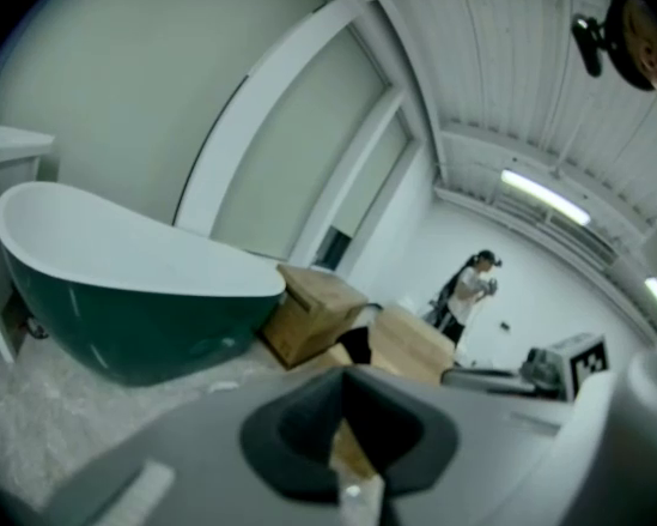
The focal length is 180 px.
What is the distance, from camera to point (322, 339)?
1141 mm

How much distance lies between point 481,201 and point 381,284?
2.172m

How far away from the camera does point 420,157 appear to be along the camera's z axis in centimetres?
207.3

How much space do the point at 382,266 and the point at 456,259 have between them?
1.338 metres

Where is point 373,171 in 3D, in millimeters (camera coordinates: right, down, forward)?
(499, -1037, 1903)

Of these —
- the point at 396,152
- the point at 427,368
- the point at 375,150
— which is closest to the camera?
the point at 427,368

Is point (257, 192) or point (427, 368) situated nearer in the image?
point (427, 368)

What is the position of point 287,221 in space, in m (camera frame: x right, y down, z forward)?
(-0.336, -0.347, 1.471)

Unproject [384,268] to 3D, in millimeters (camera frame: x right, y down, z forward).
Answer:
(927, 93, 2888)

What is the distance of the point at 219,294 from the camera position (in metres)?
0.569

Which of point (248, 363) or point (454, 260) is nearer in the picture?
point (248, 363)

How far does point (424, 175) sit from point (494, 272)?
1.936 metres

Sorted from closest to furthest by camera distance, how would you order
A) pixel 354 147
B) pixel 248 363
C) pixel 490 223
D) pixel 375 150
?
pixel 248 363 → pixel 354 147 → pixel 375 150 → pixel 490 223

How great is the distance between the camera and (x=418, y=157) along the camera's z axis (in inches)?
80.28

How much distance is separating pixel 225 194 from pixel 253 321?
800 millimetres

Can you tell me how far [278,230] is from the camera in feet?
4.764

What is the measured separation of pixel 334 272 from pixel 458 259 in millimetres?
2161

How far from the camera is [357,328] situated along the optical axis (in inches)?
37.60

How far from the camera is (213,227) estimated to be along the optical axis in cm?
108.3

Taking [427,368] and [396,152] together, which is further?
[396,152]

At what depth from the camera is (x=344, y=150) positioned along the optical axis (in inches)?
58.50

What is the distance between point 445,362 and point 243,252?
140.2 centimetres

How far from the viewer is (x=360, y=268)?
235.9cm
